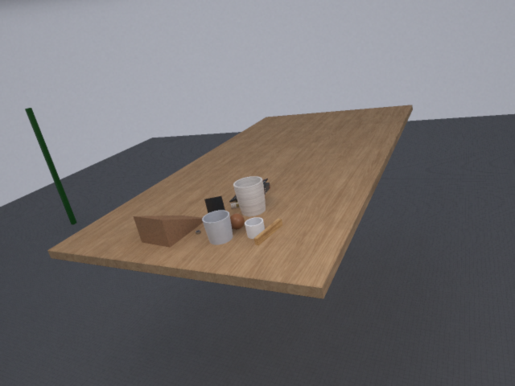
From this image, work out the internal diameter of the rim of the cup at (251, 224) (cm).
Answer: 4.2 centimeters
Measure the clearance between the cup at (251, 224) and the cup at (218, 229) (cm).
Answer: 3.7 centimeters
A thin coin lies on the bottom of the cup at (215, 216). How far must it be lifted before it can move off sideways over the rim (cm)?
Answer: 5.8 centimeters
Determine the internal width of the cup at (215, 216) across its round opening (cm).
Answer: 6.5 centimeters
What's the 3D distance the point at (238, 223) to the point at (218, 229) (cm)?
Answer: 7.5 centimeters
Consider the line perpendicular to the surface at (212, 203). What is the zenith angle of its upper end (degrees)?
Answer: 90°
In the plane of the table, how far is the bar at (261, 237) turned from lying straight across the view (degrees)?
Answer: 53°
